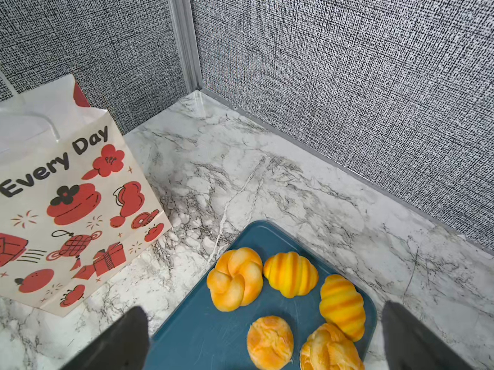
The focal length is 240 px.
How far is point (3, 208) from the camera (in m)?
0.244
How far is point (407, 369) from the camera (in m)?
0.083
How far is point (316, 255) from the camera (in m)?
0.467
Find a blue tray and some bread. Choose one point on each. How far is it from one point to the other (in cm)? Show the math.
Blue tray: pixel (198, 353), depth ≈ 36.3 cm
Bread: pixel (332, 366), depth ≈ 32.8 cm
Difference across the image ≈ 19.2 cm
Depth difference = 36.3 − 32.8 = 3.5 cm
Total distance = √(difference across the image² + depth difference²) = √(19.2² + 3.5²) = 19.5 cm
